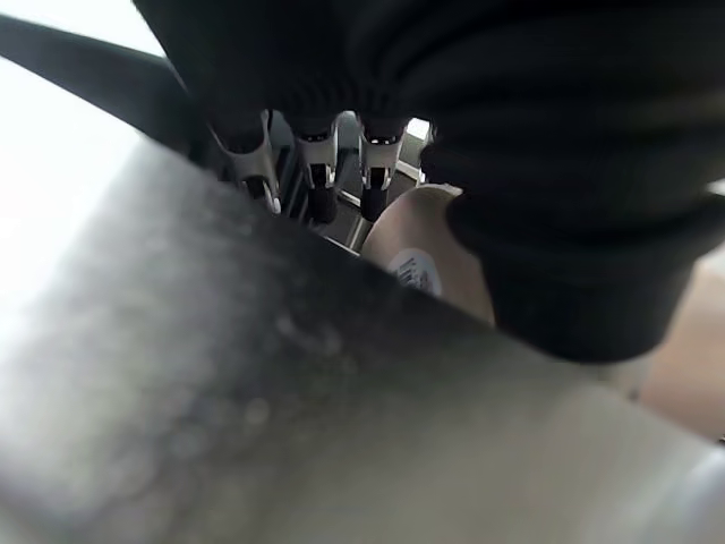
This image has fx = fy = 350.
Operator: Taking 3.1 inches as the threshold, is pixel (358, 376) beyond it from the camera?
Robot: No
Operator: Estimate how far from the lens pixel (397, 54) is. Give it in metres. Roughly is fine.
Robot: 0.05 metres
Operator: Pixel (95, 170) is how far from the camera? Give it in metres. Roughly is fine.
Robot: 0.05 metres
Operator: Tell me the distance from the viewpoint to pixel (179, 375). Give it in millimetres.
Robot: 44 millimetres
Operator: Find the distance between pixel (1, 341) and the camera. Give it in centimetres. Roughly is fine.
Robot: 4 centimetres
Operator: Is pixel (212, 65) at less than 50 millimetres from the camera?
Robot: No
